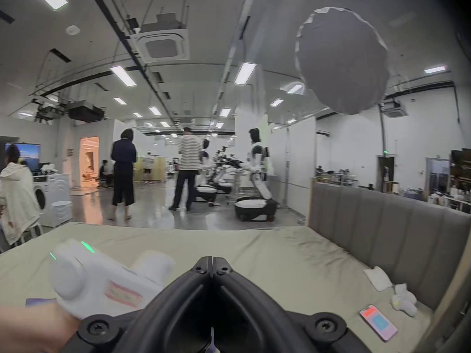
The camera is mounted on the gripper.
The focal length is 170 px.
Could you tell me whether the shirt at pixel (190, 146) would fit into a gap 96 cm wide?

yes

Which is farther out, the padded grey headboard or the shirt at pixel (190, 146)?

the shirt

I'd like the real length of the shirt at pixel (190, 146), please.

68 cm

